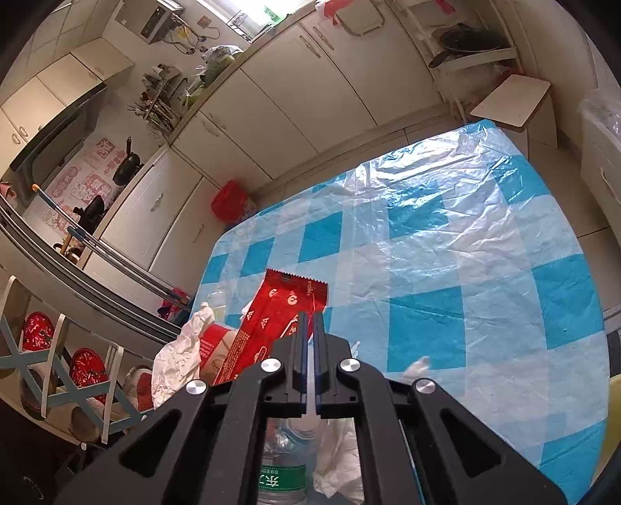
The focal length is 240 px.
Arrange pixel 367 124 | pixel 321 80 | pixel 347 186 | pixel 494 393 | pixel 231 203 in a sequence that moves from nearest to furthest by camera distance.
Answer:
pixel 494 393, pixel 347 186, pixel 321 80, pixel 367 124, pixel 231 203

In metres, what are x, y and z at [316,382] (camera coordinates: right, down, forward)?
(0.002, 0.041, 0.075)

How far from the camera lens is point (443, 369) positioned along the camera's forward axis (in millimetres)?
121

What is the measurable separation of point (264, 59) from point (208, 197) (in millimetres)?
969

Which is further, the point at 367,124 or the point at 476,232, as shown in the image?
the point at 367,124

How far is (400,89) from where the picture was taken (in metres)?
0.83

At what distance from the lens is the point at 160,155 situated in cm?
120.1

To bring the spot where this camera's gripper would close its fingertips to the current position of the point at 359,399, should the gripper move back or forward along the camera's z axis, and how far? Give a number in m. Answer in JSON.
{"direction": "back", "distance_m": 0.067}

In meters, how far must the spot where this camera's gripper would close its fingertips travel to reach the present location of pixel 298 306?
0.01

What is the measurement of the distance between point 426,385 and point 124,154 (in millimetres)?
2245

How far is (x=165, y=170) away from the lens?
123.5cm

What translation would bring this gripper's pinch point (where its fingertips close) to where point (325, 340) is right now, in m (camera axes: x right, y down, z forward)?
(0.005, -0.005, -0.038)

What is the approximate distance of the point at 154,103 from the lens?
129.2cm

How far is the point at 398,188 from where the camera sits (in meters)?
0.23

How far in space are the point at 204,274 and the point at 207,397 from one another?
1.273 feet

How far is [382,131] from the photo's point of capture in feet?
3.45

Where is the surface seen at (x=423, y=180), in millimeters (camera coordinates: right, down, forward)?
(112, -80, 210)

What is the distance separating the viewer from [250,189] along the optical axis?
60.85 inches

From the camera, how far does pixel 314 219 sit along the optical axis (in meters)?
0.29

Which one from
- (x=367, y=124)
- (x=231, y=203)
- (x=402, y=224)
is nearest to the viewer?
(x=402, y=224)

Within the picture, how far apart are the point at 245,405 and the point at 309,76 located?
120.5 cm

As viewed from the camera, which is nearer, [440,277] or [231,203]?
[440,277]

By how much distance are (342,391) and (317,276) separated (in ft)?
0.56

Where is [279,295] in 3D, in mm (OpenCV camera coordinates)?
(-19, 21, 147)

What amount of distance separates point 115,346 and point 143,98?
205.8 cm

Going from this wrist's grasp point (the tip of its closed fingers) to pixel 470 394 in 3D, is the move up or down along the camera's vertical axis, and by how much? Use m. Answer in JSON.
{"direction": "down", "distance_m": 0.042}
